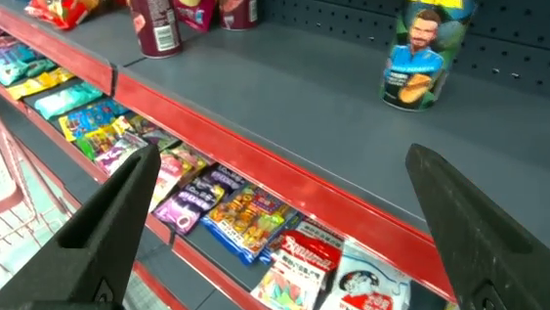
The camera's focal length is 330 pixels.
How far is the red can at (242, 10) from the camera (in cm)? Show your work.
Physical span: about 6.1 cm
Opposite edges: (220, 10), (256, 10)
Span in pixels = 256 - 220 = 36 px
Depth = focal length * physical span / span in pixels = 330 * 6.1 / 36 = 55.9 cm
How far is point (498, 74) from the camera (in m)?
0.420
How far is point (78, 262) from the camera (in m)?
0.075
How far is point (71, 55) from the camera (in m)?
0.538
